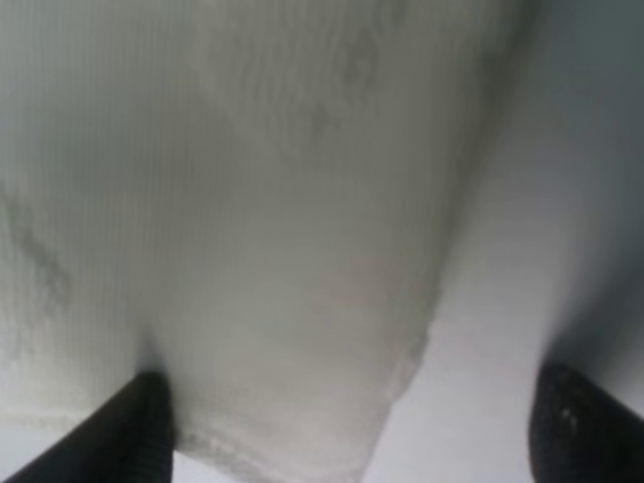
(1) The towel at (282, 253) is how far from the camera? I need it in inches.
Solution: 4.2 inches
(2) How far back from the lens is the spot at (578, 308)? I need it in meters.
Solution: 0.106 meters
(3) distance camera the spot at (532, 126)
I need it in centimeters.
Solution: 9.4 centimeters
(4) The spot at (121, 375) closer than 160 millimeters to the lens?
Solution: yes
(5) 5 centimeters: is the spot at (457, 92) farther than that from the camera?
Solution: yes
